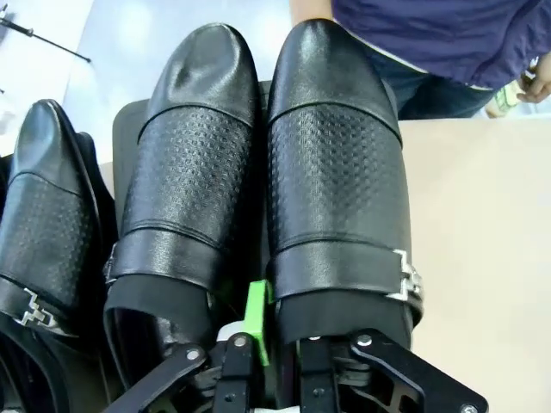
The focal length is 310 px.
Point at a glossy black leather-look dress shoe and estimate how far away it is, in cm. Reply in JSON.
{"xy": [178, 280], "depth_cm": 12.8}
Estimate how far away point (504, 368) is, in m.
0.25
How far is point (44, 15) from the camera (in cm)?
159.2
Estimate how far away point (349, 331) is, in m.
0.10
